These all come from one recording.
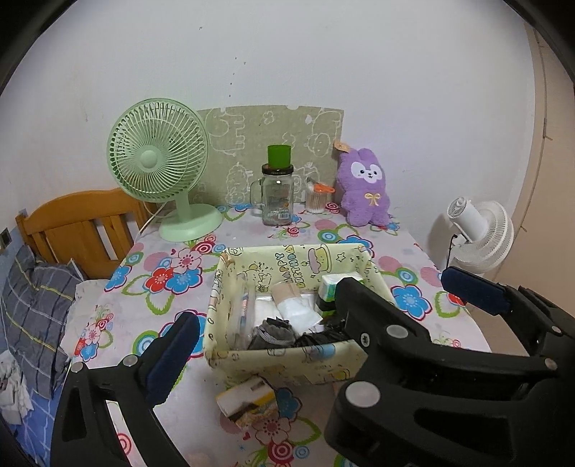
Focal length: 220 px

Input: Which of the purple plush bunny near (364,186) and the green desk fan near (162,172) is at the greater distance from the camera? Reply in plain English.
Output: The purple plush bunny, it's more distant.
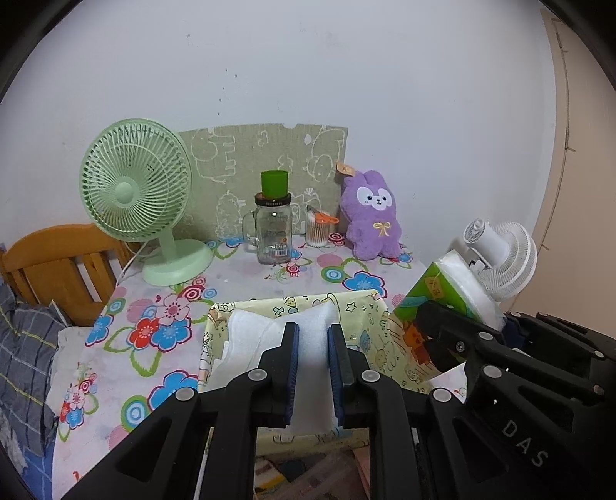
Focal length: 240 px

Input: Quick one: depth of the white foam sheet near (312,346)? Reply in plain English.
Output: 11.7 centimeters.
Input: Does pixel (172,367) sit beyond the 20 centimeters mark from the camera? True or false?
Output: True
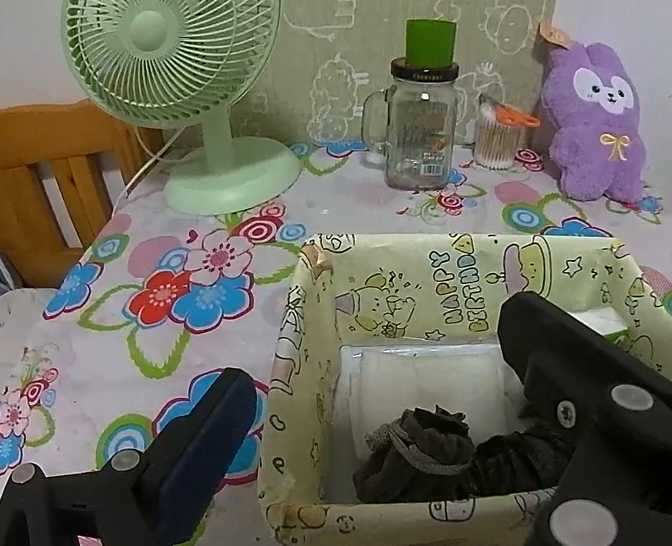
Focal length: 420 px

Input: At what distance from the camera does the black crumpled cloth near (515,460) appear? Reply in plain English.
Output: 16.2 centimeters.
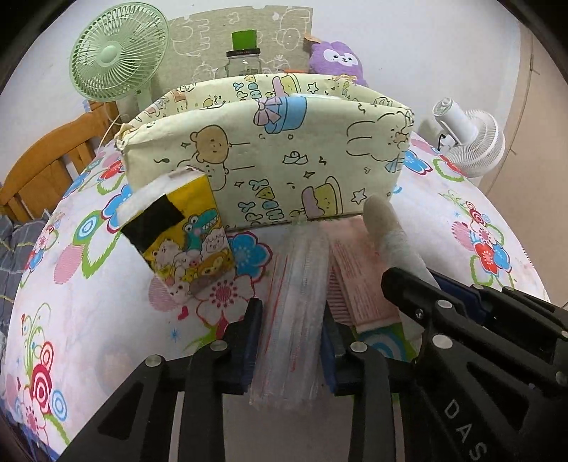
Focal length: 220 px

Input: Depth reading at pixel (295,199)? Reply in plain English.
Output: Close to 15.1 centimeters.
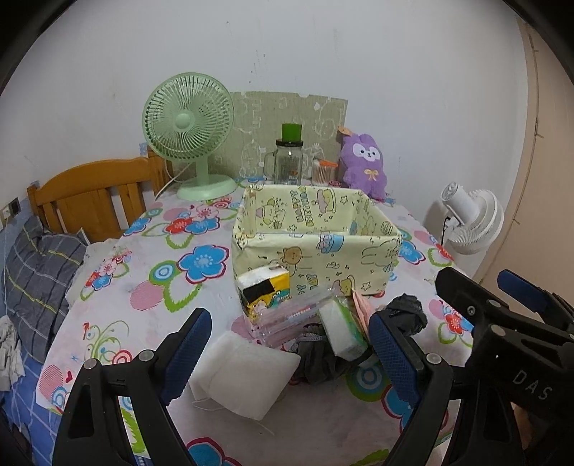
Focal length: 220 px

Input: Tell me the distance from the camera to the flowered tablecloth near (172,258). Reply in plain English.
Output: Looks like 33.0 centimeters.
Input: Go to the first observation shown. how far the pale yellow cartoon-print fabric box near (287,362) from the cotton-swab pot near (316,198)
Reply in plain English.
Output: Around 46.1 centimeters, point to point.
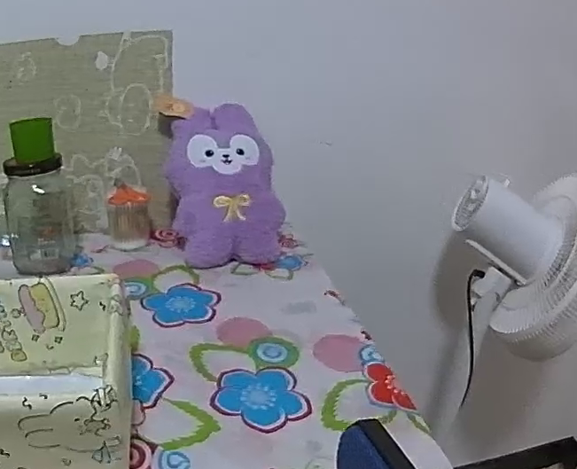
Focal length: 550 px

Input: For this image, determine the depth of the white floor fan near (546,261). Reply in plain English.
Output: Looks like 73.2 centimeters.
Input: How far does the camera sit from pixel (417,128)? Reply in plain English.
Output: Approximately 83.6 centimeters.
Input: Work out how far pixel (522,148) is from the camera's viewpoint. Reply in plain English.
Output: The camera is 90.5 centimeters from pixel (522,148).
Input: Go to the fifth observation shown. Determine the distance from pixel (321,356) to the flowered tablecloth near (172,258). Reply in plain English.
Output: Roughly 27.9 centimeters in a straight line.
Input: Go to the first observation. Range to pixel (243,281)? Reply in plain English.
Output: I'd say 30.4 centimeters.
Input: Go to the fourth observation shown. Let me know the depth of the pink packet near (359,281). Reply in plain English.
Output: About 13.2 centimeters.
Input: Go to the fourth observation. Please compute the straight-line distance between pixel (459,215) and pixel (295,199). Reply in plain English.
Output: Around 19.5 centimeters.
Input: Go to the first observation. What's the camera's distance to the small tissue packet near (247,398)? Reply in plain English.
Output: 15.6 centimeters.
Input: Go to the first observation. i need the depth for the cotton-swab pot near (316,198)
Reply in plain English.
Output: 56.3 centimeters or so.
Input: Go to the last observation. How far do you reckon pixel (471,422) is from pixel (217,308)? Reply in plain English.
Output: Close to 81.4 centimeters.
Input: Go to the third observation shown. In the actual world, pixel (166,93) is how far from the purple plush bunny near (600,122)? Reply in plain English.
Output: About 46.4 centimeters apart.
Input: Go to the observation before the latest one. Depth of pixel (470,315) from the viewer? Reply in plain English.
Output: Approximately 7.7 centimeters.
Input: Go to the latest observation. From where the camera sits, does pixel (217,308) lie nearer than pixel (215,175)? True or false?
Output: True
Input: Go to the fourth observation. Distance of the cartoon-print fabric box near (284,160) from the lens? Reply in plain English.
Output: About 12.3 centimeters.
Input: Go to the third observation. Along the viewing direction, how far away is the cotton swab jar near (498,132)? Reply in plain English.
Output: 46.3 centimeters, roughly.
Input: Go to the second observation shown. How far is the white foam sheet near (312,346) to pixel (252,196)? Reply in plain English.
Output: 50.0 centimeters or so.
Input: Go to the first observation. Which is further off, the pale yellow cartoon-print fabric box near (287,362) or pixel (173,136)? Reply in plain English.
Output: The more distant is pixel (173,136).
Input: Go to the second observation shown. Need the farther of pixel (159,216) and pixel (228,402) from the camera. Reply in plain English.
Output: Pixel (159,216) is deeper.
